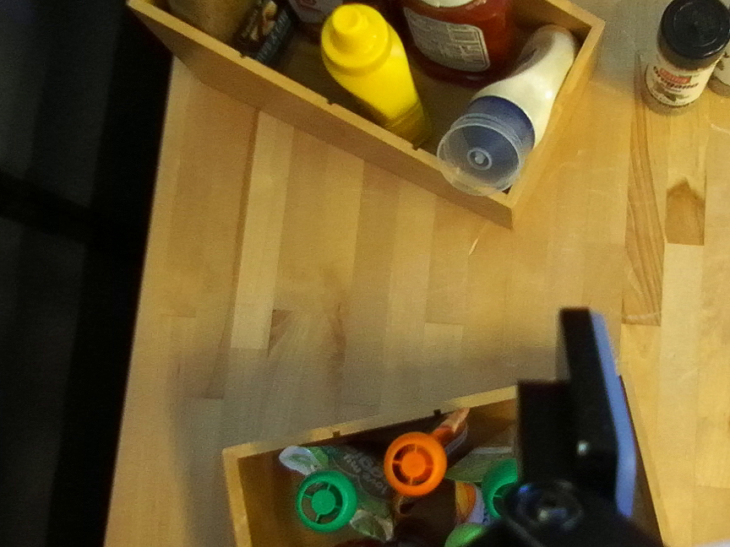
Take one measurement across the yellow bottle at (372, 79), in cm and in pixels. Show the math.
Physical size ≈ 4.0 cm
Endpoints: (354, 95), (405, 53)
Apparent size = sqrt((405 - 354)^2 + (95 - 53)^2) = 66 px
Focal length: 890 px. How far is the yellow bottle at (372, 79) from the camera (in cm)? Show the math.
Distance from the camera = focal length * physical size / apparent size = 890 * 4.0 / 66 = 53.9 cm
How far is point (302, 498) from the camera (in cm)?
46.0
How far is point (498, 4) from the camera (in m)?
0.553
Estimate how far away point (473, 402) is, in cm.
54.4
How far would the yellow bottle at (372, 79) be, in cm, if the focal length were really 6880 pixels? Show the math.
Distance from the camera = focal length * physical size / apparent size = 6880 * 4.0 / 66 = 417.0 cm
